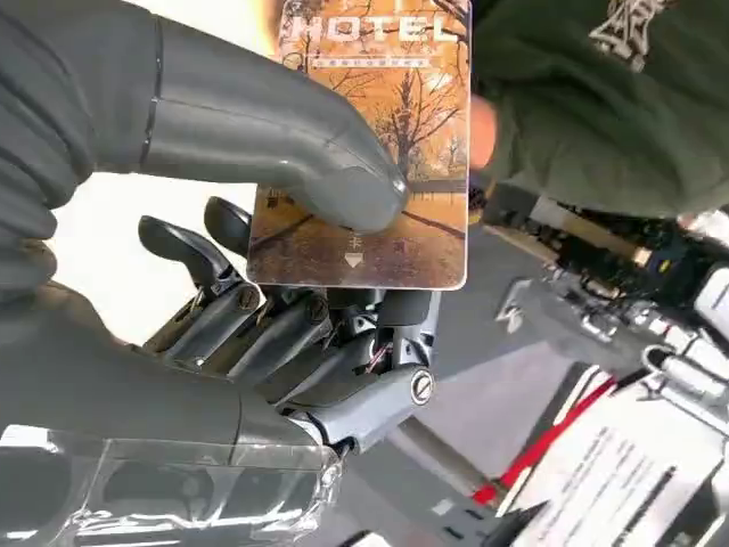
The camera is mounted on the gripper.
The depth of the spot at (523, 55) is 63.8 centimetres.
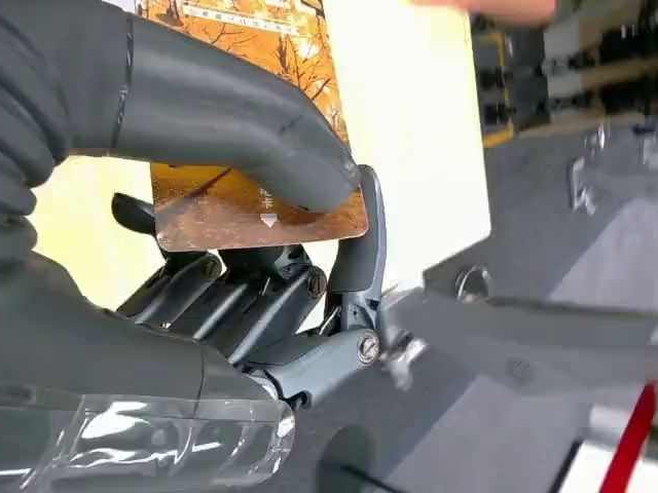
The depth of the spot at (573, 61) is 217.2 centimetres.
